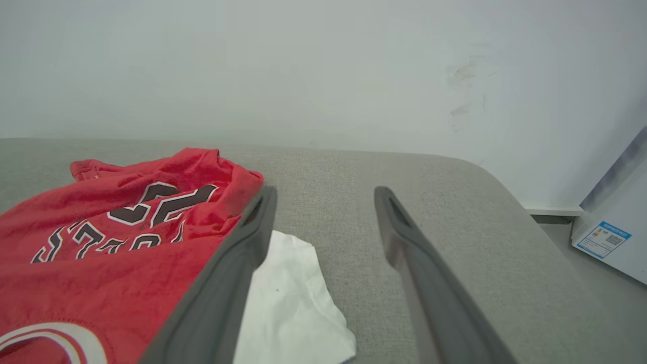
How much further away from here is the spot at <346, 116> than the spot at <383, 304>?
37.1 centimeters

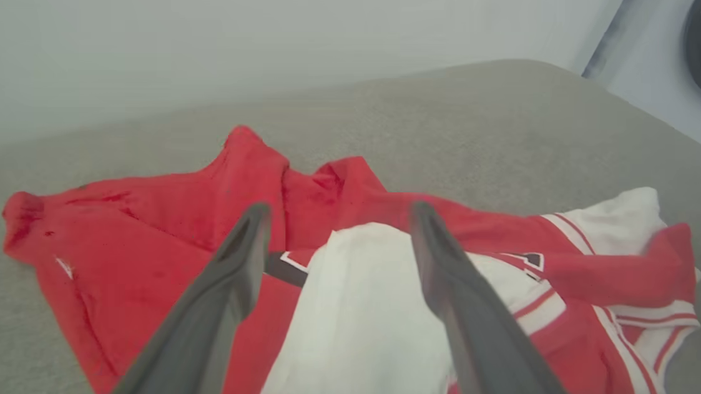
How much further away from here is the spot at <443, 76> than the spot at <76, 210>?
26.4 centimeters

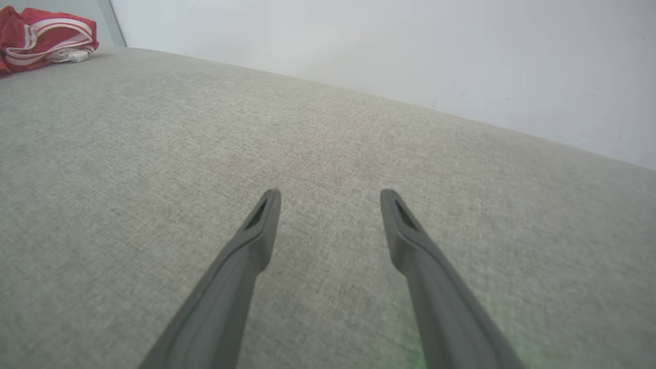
How much further away from here is the spot at <390, 52> than the spot at <72, 163>?
28.9 centimeters

